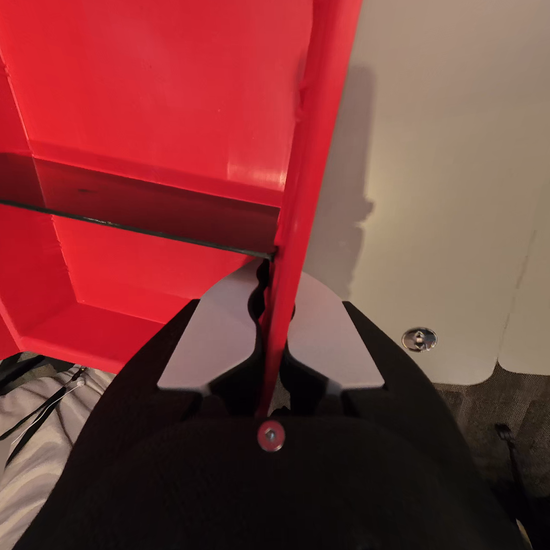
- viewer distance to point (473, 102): 0.167 metres
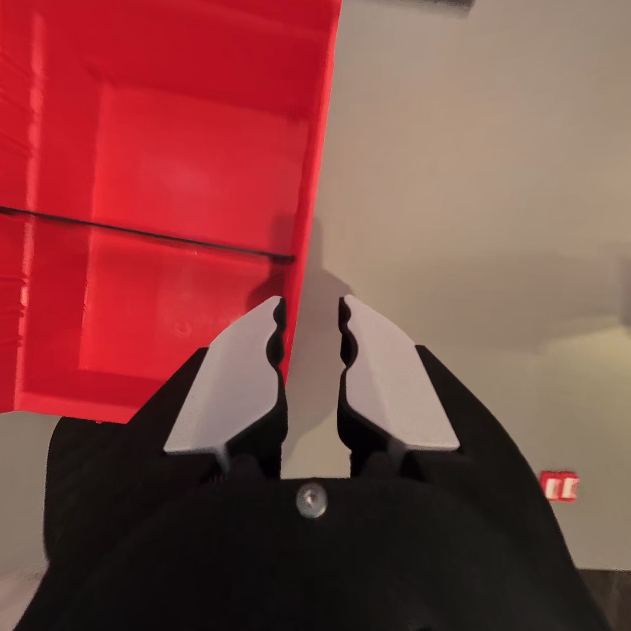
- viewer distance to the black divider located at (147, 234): 0.227 metres
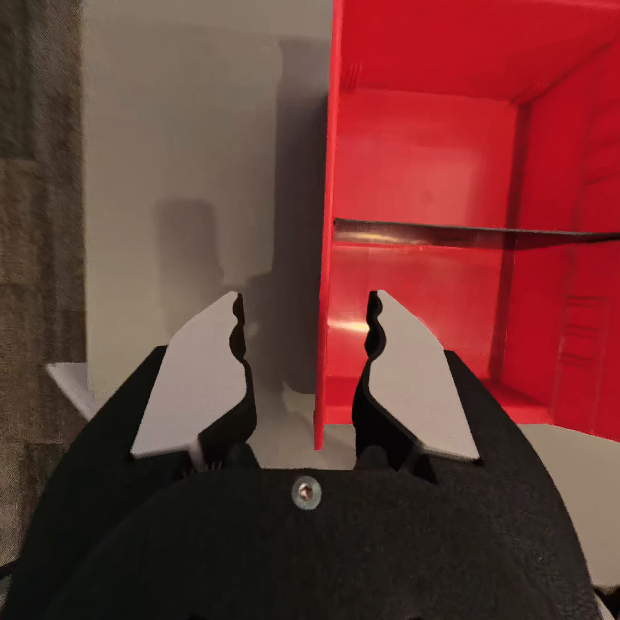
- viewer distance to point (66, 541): 0.046 metres
